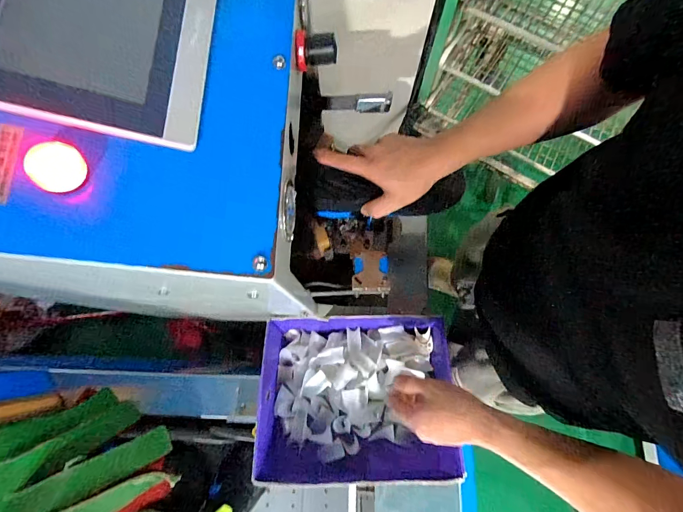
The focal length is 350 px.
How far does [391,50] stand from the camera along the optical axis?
1046mm

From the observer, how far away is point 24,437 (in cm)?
55.6

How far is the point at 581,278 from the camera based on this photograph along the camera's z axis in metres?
0.433

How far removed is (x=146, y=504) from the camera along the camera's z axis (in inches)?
23.58

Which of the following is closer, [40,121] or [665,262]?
[40,121]

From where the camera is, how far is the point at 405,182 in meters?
0.471

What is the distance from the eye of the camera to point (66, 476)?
547mm

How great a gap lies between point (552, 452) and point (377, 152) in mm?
403

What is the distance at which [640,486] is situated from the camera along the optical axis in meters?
0.339

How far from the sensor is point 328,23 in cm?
94.8

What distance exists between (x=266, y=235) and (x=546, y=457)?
1.237 ft

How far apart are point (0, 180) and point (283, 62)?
214 millimetres

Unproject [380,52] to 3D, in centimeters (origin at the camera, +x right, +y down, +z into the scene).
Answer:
(11.6, -61.2, 105.1)

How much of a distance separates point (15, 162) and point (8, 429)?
577 millimetres

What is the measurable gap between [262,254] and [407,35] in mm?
1005

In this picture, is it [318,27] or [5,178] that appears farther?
[318,27]

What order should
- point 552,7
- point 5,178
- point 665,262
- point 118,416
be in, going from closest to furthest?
point 5,178 < point 665,262 < point 118,416 < point 552,7

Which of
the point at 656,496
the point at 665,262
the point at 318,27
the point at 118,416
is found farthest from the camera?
the point at 318,27

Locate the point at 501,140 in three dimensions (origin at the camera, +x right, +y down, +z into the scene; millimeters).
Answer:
(203, -147, 443)

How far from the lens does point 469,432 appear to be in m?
0.419

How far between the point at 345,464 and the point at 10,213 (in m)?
0.586

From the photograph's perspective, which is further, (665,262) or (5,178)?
(665,262)

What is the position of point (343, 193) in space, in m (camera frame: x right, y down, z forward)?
(0.002, -0.089, 0.498)
